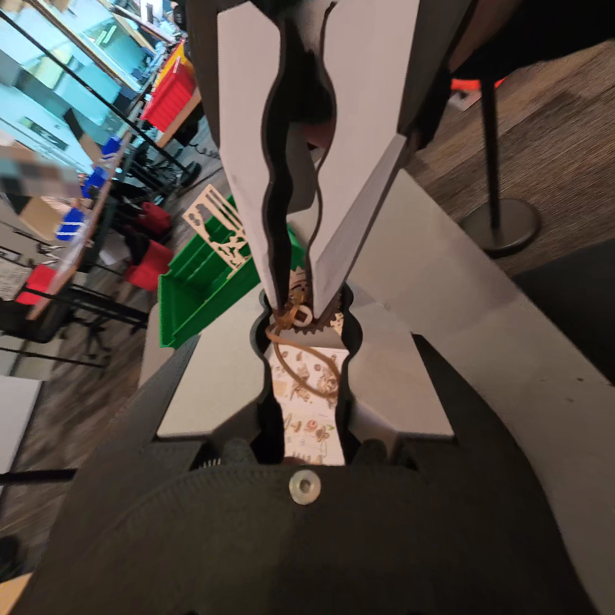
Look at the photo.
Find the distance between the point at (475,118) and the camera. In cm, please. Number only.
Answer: 119.2
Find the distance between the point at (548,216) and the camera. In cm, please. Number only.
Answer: 87.2
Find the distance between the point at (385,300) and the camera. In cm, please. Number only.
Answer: 34.4
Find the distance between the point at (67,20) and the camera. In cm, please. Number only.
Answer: 435.5
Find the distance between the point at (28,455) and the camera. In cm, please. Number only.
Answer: 296.3
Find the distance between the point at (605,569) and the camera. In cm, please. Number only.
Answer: 17.2
